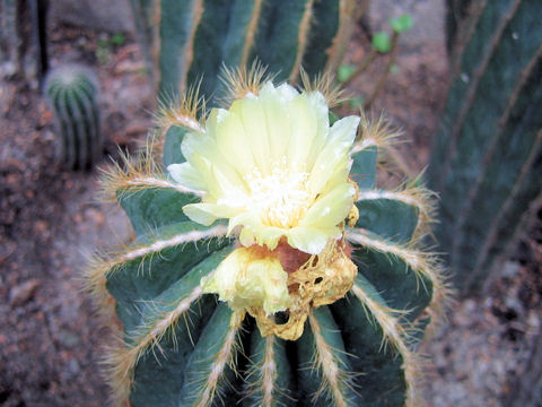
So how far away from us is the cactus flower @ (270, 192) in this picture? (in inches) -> 11.6 in.
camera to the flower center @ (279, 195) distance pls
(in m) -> Its depth is about 0.292 m.
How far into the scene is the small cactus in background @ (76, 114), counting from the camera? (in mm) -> Estimated at 536 mm.
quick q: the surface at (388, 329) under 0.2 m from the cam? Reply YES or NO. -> NO
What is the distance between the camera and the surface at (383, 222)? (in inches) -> I'd say 13.4 in.
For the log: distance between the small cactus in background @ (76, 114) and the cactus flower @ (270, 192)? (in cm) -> Approximately 27.2 cm.
